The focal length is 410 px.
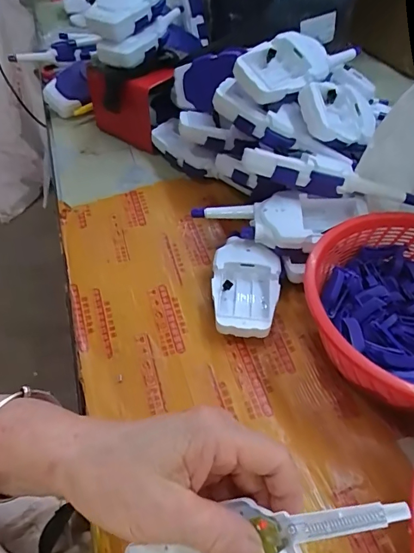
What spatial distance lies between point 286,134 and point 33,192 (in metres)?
1.262

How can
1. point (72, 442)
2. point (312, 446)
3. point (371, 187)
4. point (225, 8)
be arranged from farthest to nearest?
point (225, 8) → point (371, 187) → point (312, 446) → point (72, 442)

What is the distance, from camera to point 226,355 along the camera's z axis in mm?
369

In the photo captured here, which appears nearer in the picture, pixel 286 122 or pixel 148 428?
pixel 148 428

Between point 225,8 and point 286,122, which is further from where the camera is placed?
point 225,8

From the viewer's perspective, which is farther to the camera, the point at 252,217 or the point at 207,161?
the point at 207,161

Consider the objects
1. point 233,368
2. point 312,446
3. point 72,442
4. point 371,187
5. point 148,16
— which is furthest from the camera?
point 148,16

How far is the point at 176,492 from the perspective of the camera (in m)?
0.198

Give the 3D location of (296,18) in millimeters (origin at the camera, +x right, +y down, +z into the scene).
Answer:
(126, -366, 583)

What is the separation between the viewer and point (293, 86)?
0.411 metres

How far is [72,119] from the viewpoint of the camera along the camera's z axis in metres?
0.617

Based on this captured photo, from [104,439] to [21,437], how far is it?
0.047 m

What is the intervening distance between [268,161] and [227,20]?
0.391m

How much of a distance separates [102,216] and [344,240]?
0.898 ft

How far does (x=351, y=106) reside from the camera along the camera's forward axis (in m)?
0.425

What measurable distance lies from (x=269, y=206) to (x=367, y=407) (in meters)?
0.198

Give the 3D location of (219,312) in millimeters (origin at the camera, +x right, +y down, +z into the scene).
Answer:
(11, 32, 368)

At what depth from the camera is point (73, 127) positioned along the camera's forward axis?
2.058 ft

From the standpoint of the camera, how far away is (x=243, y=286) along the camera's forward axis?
397mm

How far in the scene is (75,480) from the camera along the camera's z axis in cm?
20.7

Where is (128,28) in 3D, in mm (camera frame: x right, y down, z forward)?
(-96, -303, 502)

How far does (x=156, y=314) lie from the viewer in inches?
15.57

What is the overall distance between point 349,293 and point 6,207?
4.812 feet
